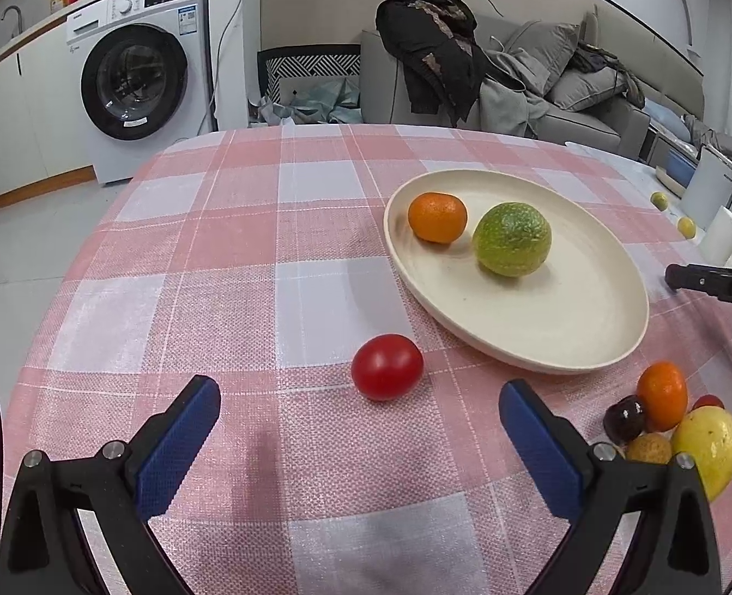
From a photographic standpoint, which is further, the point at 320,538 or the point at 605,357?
the point at 605,357

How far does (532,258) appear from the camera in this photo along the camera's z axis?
0.218 metres

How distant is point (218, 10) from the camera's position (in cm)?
85.6

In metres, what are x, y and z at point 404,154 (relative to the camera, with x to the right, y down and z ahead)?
(0.050, -0.184, 0.402)

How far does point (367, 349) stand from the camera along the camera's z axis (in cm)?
17.0

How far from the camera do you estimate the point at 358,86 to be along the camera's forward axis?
5.943 ft

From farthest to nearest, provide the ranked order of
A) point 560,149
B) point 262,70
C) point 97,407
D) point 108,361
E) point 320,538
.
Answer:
point 262,70 → point 560,149 → point 108,361 → point 97,407 → point 320,538

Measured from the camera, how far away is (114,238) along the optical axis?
255mm

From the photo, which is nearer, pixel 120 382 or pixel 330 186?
pixel 120 382

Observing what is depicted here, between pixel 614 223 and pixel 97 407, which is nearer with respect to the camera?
pixel 97 407

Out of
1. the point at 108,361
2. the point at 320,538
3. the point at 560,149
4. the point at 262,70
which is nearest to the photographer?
the point at 320,538

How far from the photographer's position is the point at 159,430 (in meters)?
0.073

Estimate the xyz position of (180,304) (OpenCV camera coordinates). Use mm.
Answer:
(-132, 6, 212)

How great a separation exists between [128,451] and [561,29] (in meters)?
2.270

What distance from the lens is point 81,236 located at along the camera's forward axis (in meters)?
1.086

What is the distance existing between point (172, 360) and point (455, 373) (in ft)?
0.574

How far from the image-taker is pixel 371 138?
43.4 centimetres

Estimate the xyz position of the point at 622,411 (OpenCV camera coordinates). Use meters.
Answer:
(0.157, 0.072, 0.152)

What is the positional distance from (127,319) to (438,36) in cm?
119.1

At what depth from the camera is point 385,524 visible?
133 mm

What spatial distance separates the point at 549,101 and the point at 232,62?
1.642m

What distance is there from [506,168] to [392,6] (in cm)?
102.0

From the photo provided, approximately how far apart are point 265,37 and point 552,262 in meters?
2.189
